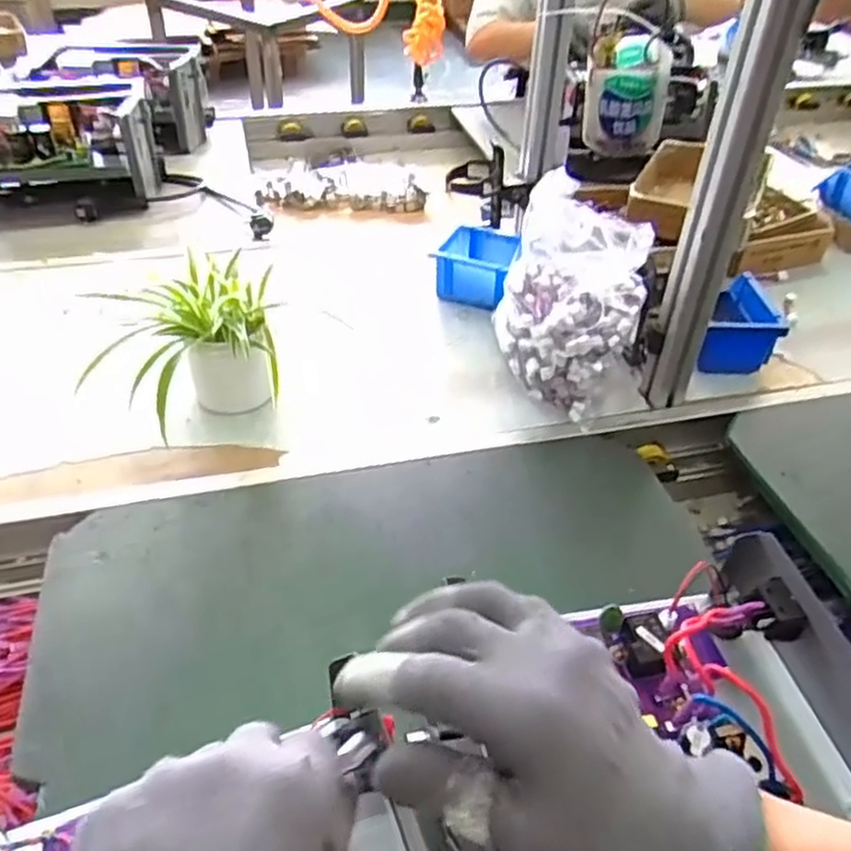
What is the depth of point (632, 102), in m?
0.558
